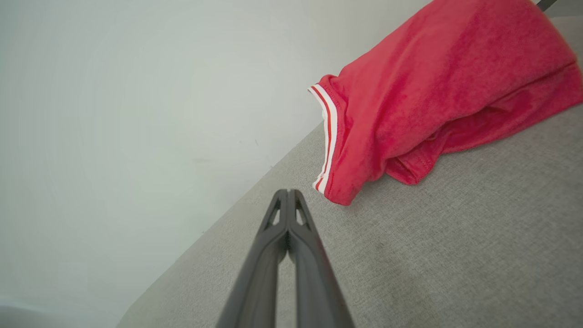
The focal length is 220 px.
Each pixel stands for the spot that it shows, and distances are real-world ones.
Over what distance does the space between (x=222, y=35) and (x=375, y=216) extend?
1.113 feet

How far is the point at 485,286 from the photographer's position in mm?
122

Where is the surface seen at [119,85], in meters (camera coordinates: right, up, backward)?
(-0.269, 0.127, -0.337)

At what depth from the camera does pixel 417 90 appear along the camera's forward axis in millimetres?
157

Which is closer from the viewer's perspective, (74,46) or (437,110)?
(437,110)

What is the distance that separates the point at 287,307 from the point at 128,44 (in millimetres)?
409

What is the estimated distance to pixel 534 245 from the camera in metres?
0.118

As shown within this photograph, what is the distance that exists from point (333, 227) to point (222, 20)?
338 mm

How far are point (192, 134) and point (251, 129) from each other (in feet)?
0.335

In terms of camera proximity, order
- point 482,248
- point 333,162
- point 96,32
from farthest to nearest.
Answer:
point 96,32
point 333,162
point 482,248

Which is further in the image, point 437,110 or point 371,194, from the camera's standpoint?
point 371,194

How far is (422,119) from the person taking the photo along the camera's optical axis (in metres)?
0.158

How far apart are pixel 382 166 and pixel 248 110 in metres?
0.276

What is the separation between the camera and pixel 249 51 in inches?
14.13

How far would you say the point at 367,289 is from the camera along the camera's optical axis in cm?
16.7

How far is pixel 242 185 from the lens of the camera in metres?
0.449

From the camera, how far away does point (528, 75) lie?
5.37 inches

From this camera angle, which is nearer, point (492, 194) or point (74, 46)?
point (492, 194)

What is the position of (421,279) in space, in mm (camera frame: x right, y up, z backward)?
(87, -76, -147)

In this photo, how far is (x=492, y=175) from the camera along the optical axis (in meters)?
0.157

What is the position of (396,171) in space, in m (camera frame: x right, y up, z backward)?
(0.090, -0.004, -0.189)

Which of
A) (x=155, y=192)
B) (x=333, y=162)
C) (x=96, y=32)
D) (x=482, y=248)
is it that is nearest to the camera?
(x=482, y=248)
